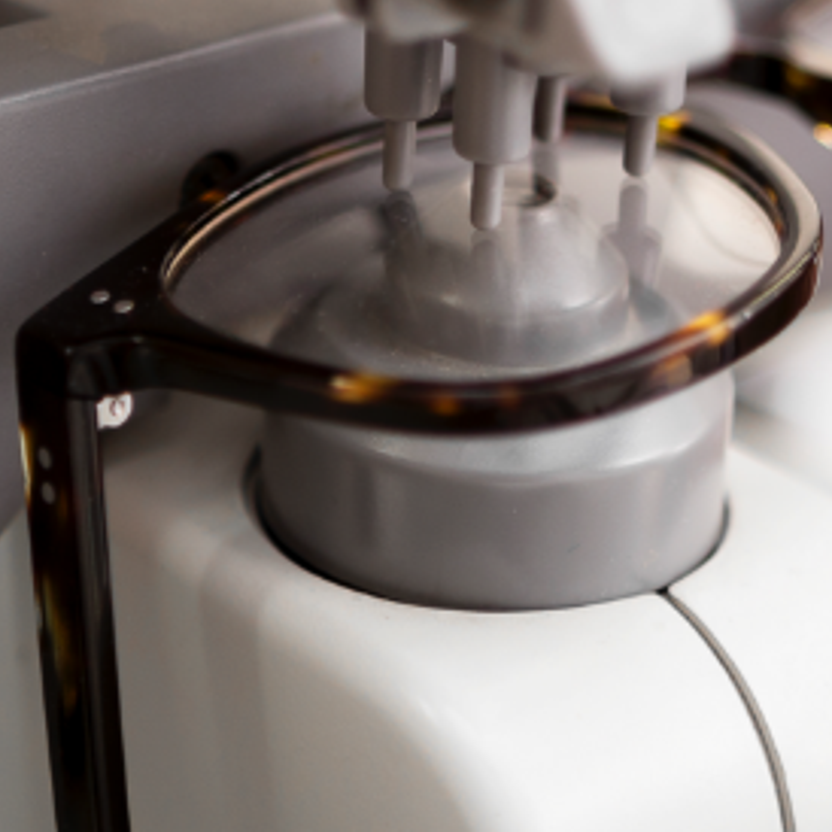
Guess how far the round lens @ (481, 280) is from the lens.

roughly 22.8 centimeters

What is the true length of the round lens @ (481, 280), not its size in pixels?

roughly 5.0 centimeters

